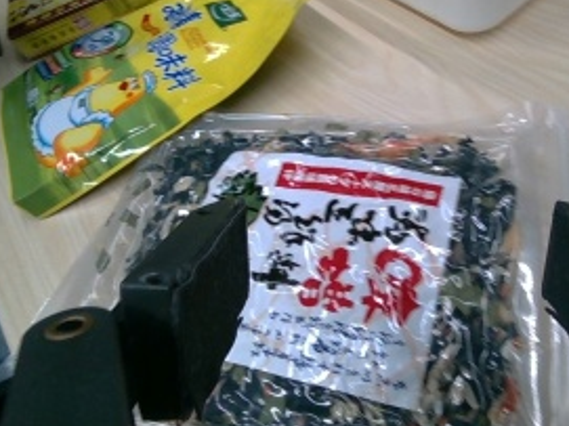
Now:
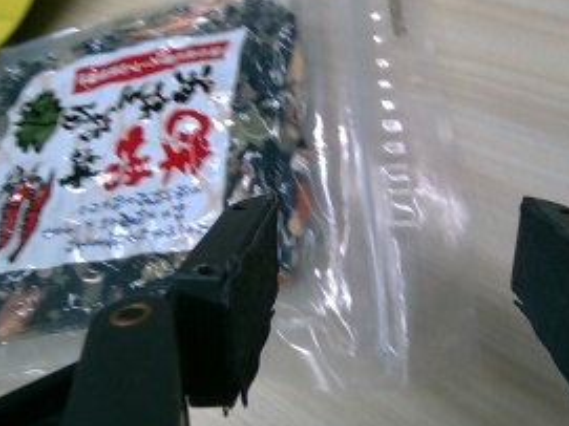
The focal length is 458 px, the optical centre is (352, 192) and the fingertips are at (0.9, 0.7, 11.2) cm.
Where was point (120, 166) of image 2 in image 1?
[321, 285]
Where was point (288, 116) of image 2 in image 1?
[500, 294]
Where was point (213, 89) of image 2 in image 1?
[427, 238]
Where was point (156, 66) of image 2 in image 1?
[367, 188]
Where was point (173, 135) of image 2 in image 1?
[382, 274]
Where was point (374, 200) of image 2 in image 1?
out of view
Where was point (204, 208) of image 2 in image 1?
[406, 365]
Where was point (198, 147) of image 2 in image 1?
[406, 296]
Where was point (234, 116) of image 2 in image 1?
[445, 275]
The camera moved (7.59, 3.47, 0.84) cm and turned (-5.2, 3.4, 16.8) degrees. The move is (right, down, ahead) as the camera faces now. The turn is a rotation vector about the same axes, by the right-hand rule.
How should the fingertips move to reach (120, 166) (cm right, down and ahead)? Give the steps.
Match in image 1: (321, 285)
Lens distortion: small
Without the rotation = (321, 285) rotated by (5.2, -3.4, -16.8) degrees = (317, 252)
Parallax in x = 317 - 120 = 197 px
Pixels from centre = 317 - 352 = -35 px
Depth = (focal length · move right - pixels from centre · move ahead) / parallax = (458 · 7.59 - (-35) · 0.84) / 197 = (3476.22 - (-29.4)) / 197 = 3505.62 / 197 = 17.8 cm
Right of the camera = (x - centre x) · depth / focal length = (120 - 352) · 17.8 / 458 = -9.0 cm
Down from the camera = (y - centre y) · depth / focal length = (166 - 192) · 17.8 / 458 = -1.0 cm
From the fingertips = (right, down, depth) - fingertips = (-9.0, -1.0, 17.8) - (0.9, 0.7, 11.2) = (-9.9, -1.7, 6.6) cm
If I closed now, would that point be between the fingertips? no
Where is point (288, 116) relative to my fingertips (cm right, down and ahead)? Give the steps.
Match in image 1: (500, 294)
Lens distortion: small
Without the rotation = (500, 294) rotated by (5.2, -3.4, -16.8) degrees = (486, 209)
Parallax in x = 486 - 288 = 198 px
Pixels from centre = 486 - 352 = 134 px
Depth = (focal length · move right - pixels from centre · move ahead) / parallax = (458 · 7.59 - 134 · 0.84) / 198 = (3476.22 - 112.56) / 198 = 3363.66 / 198 = 17.0 cm
Right of the camera = (x - centre x) · depth / focal length = (288 - 352) · 17.0 / 458 = -2.4 cm
Down from the camera = (y - centre y) · depth / focal length = (116 - 192) · 17.0 / 458 = -2.8 cm
From the fingertips = (right, down, depth) - fingertips = (-2.4, -2.8, 17.0) - (0.9, 0.7, 11.2) = (-3.3, -3.5, 5.8) cm
If I closed now, would that point be between the fingertips? no
